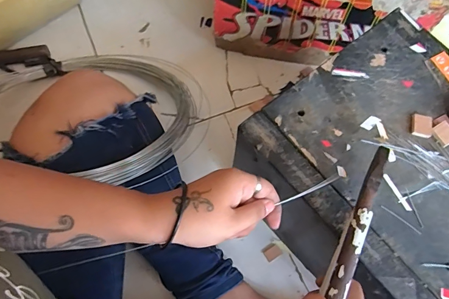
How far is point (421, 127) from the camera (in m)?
0.395
